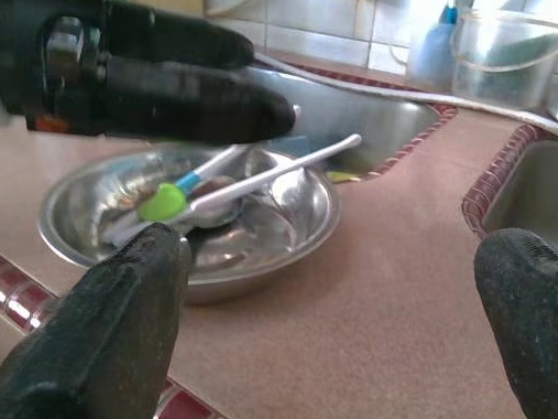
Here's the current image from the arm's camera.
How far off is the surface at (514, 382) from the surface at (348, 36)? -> They're about 62.6 cm apart.
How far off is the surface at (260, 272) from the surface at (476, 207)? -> They're about 17.8 cm apart.
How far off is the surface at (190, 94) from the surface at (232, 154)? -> They're about 10.0 cm apart.
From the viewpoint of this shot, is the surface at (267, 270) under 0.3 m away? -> yes
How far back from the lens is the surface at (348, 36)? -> 63.6 cm or so.
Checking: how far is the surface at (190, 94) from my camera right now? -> Roughly 16.3 cm from the viewpoint.
